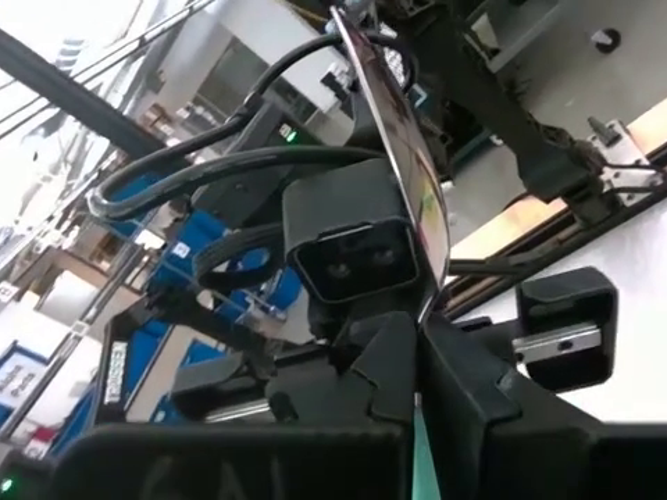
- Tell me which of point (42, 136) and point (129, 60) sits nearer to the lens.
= point (42, 136)
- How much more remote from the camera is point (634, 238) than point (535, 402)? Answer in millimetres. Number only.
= 486
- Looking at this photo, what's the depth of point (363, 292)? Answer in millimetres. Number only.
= 193
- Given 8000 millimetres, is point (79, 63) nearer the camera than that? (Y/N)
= Y.
